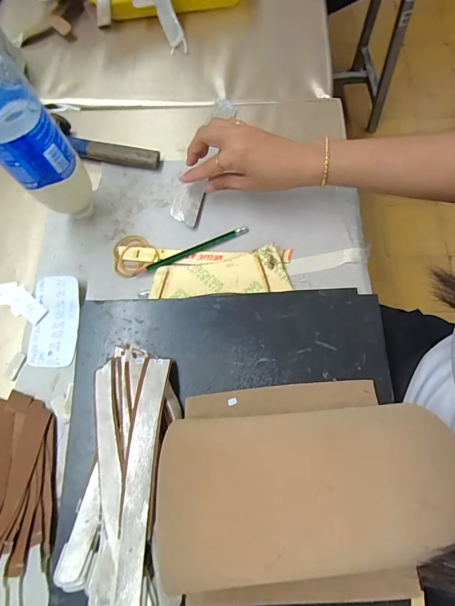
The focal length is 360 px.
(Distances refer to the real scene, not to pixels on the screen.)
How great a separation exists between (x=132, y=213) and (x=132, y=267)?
76mm

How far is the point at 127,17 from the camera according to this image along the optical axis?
21.96 inches

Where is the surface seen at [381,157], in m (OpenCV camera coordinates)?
(0.158, -0.149, 0.372)

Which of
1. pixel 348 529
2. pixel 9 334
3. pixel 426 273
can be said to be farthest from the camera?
pixel 426 273

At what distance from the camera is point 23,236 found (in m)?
0.450

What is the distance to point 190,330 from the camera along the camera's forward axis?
0.362 meters

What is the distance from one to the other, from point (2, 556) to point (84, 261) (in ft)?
0.984

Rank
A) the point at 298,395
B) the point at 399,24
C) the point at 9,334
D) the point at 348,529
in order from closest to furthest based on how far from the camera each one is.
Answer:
the point at 348,529 < the point at 298,395 < the point at 9,334 < the point at 399,24

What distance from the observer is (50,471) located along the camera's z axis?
0.362 meters

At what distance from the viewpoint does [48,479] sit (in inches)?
14.13

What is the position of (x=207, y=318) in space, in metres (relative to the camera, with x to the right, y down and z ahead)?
(-0.020, 0.015, 0.365)

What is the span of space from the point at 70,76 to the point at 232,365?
19.42 inches

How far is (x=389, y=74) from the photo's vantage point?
3.902 ft

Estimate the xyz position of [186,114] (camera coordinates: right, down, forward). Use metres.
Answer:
(-0.058, -0.268, 0.517)

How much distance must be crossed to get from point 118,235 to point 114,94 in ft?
0.775

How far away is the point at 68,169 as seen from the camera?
1.182 feet

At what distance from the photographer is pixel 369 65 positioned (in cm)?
142.4

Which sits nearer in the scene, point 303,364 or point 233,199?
point 303,364

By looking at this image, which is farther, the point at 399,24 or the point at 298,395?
the point at 399,24

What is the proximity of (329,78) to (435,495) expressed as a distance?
0.548 meters

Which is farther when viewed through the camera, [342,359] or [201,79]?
[201,79]

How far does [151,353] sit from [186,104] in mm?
375

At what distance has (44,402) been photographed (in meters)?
0.387
